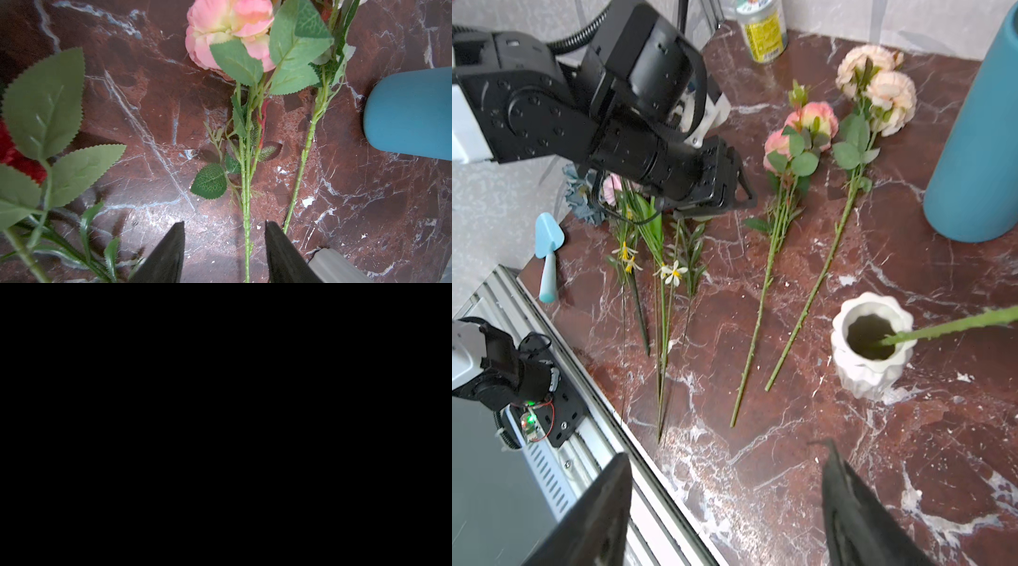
how do i move the hand so it points straight at the blue vase at [411, 112], left/right and up/down
[centimetres] Leave out the unit. Positive means right and down. [20.6, -3.5]
How far forward, along the gripper's axis, is the salmon-pink spray at [246, 176] from the tips of the jaws, in centimetres? Leave out the unit. 6.4
Tell me how much farther the gripper must advance to line up with the blue vase at [411, 112]. [centimetres] Leave out the unit. 10.6
My fingers vs the salmon-pink spray at [246, 176]: how far apart, left to right, in centimetres? Leave out the unit. Use signs: + is right. 2.1
